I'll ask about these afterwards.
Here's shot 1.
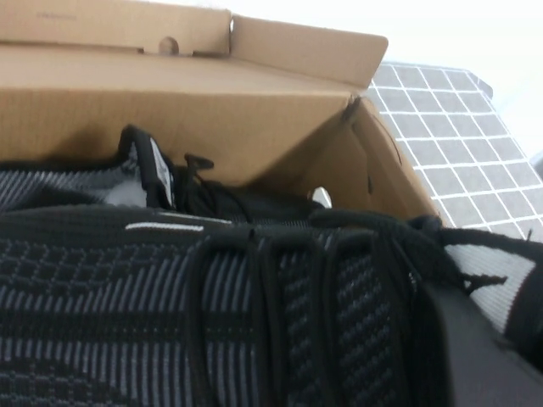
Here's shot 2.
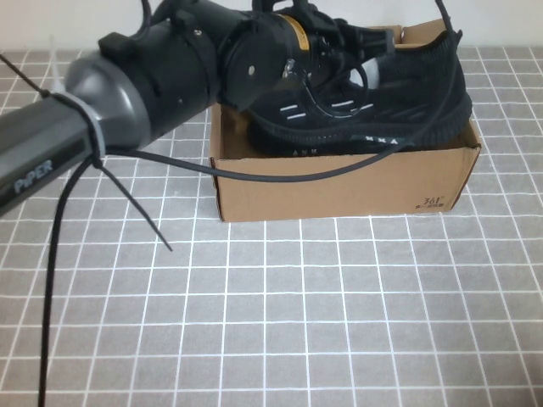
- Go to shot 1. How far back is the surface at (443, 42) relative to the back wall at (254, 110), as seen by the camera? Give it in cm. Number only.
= 36.9
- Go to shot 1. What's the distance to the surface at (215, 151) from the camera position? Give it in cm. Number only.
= 34.7
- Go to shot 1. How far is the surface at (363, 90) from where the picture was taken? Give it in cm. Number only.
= 37.3
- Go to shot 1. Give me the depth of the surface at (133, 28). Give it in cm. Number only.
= 43.1
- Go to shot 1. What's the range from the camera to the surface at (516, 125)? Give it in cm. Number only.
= 72.8
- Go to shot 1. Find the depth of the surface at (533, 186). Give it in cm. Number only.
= 63.5
